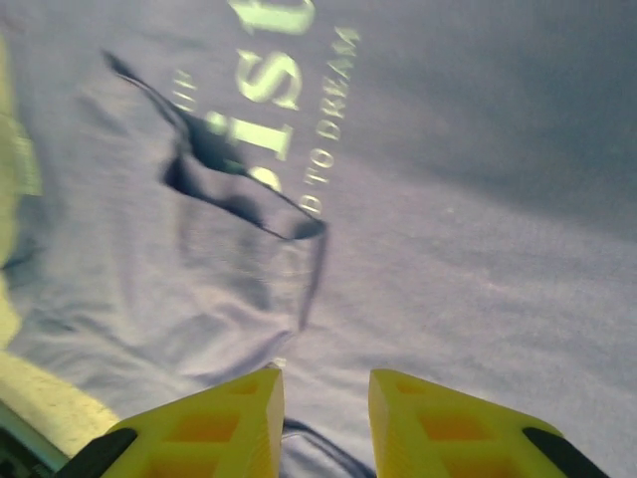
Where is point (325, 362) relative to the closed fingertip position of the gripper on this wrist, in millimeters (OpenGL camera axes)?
(2, -23, -96)

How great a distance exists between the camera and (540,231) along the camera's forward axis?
0.14 meters

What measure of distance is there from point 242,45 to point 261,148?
4.8 centimetres

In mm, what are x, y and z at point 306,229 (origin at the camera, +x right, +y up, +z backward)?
(-6, 6, -181)

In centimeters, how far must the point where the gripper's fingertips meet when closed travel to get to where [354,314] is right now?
8.5

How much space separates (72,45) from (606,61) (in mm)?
274

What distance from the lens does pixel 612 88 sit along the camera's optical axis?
120 millimetres

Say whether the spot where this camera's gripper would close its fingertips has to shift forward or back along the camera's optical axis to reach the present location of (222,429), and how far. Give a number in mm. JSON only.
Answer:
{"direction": "back", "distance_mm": 22}

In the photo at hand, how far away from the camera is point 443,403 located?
0.07m

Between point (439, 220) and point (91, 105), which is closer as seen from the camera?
point (439, 220)

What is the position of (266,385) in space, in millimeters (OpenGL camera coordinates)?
(-11, -29, -79)

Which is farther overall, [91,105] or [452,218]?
[91,105]

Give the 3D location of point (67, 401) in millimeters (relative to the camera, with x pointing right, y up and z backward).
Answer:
(-207, -130, -316)

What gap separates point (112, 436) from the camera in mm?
61

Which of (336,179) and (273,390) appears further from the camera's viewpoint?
(336,179)

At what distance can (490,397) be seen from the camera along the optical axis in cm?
15.5

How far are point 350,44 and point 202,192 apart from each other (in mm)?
104

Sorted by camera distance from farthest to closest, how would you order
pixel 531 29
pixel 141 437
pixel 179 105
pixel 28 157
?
pixel 28 157, pixel 179 105, pixel 531 29, pixel 141 437

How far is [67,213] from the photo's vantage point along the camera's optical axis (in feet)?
0.88

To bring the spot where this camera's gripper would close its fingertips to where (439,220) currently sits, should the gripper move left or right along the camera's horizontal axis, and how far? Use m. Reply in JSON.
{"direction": "right", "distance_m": 0.045}

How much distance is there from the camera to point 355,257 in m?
0.17

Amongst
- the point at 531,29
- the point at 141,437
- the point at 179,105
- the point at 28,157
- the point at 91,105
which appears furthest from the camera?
the point at 28,157

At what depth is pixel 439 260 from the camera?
15.5 cm

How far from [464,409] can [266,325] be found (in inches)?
5.66

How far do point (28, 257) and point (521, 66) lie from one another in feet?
1.16

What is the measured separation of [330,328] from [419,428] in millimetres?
121

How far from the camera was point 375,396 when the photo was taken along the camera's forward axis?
0.268 ft
